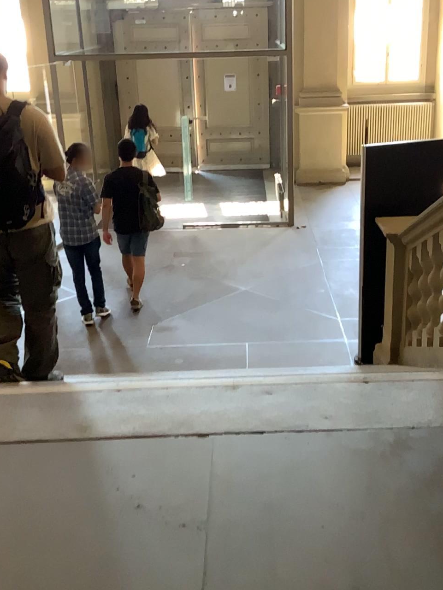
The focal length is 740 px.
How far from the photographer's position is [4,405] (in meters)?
3.05

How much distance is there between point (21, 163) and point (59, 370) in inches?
45.3

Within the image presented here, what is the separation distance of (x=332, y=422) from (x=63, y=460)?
984 millimetres

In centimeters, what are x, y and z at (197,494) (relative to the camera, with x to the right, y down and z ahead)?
(-7, 64, 241)

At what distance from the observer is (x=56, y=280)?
151 inches

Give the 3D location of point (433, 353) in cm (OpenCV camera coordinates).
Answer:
(108, 30, 373)

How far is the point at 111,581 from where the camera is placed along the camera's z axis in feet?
6.76

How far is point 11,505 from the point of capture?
94.7 inches

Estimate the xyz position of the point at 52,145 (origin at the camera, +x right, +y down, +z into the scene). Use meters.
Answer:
(-0.81, -0.72, 3.53)

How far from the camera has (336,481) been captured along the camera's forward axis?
7.99 ft

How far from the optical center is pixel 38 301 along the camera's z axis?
377cm

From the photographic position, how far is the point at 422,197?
469 centimetres

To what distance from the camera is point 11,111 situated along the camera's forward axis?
3.32 metres

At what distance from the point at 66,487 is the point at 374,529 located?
3.28ft

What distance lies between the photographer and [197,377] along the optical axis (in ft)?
10.5

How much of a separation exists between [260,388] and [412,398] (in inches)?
24.0
